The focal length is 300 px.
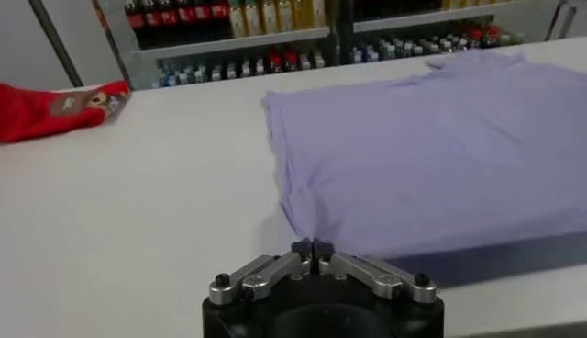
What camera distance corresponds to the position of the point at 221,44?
4.342ft

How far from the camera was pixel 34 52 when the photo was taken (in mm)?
1811

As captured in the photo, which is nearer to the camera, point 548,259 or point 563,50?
point 548,259

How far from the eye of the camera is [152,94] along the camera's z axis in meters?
0.66

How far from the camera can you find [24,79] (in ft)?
6.18

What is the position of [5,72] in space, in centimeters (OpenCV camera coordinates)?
(-177.1, -62.4, 184.9)

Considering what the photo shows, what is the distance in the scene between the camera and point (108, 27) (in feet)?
3.96

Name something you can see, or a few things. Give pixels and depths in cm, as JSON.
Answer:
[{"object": "cloth", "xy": [431, 156], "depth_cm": 38.2}]

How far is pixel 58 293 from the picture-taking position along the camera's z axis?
0.28 meters

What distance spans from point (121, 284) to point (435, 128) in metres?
0.43

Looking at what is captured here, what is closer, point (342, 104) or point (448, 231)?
point (448, 231)

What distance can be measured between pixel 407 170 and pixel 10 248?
0.46 m

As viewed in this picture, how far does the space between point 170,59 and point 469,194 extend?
1675 millimetres

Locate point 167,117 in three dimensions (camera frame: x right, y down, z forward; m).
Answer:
(-0.234, -0.105, 0.557)

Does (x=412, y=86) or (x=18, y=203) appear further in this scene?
(x=412, y=86)

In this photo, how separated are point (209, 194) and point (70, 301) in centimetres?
16.9

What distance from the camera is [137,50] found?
4.375ft

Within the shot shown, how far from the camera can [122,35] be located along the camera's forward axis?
1.27 m
